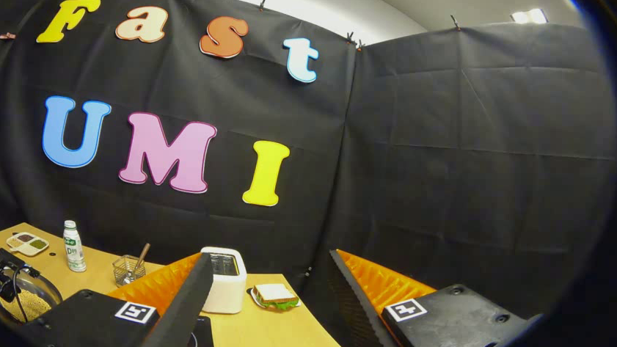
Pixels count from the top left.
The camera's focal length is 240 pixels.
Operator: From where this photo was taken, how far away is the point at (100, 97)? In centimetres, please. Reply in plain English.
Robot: Close to 65.1 cm.
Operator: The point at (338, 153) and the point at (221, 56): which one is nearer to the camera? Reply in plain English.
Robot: The point at (221, 56) is closest.
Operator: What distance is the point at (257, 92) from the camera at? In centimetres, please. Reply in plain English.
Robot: That's 101.9 cm.
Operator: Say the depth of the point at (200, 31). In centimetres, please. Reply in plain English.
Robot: 86.6 cm from the camera.
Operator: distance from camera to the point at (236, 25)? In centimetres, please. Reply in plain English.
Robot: Around 95.2 cm.
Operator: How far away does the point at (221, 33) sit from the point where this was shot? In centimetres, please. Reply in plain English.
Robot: Somewhere near 92.2 cm.
